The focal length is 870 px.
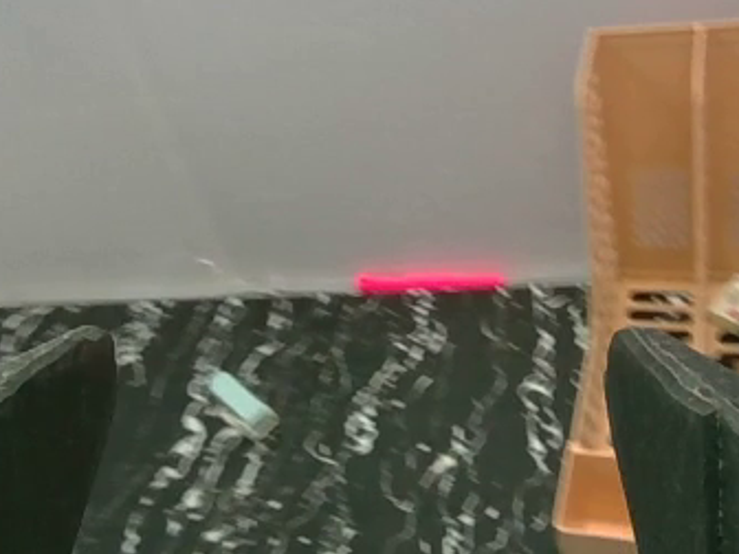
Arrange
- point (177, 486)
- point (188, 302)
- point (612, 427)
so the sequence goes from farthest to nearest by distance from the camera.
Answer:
point (188, 302) → point (177, 486) → point (612, 427)

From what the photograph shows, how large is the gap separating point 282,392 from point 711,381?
744 mm

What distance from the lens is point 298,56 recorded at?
30.29 inches

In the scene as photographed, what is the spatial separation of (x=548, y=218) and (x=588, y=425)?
0.788 ft

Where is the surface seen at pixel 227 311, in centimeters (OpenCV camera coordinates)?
(-15.2, 3.6, 94.7)

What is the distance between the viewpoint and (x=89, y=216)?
967 millimetres

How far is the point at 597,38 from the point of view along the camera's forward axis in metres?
0.636

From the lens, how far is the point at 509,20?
2.295ft

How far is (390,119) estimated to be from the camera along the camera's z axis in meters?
0.792

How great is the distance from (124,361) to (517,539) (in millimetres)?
471

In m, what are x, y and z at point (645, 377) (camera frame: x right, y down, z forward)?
(0.041, 0.015, 0.128)

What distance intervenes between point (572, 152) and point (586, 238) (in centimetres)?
9.9

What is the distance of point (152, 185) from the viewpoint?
915mm

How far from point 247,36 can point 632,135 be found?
34.5cm

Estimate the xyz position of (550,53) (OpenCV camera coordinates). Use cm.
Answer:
(15.2, -18.7, 71.1)

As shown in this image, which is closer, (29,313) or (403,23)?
(403,23)

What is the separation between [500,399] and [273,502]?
214 mm

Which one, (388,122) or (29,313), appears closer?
(388,122)

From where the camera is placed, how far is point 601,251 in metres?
0.696

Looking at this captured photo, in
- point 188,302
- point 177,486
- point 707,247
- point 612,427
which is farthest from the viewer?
point 188,302

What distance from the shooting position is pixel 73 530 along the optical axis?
0.134m

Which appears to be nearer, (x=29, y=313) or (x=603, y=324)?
(x=603, y=324)

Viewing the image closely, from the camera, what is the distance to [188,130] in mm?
854
